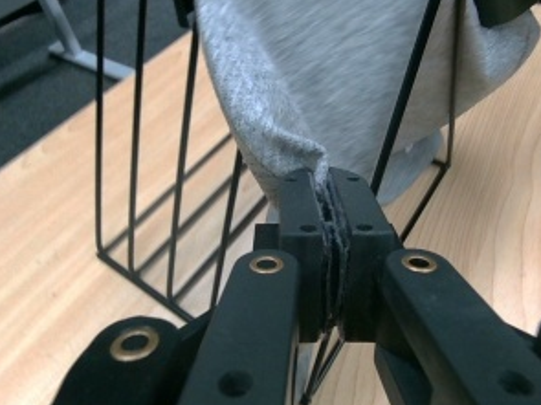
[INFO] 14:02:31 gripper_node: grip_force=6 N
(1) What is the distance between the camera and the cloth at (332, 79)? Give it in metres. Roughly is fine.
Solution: 0.17
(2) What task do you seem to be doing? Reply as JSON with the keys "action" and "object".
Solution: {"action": "moving into or out of a wire basket", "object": "grey fabric"}
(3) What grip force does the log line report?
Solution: The log line reports a grip force of 6 N.
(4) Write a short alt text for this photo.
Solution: Gripper holding grey fabric by a wire basket
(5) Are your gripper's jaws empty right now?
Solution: No, they are pinching some grey fabric.
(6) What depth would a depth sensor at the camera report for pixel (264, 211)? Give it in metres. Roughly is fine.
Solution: 0.28
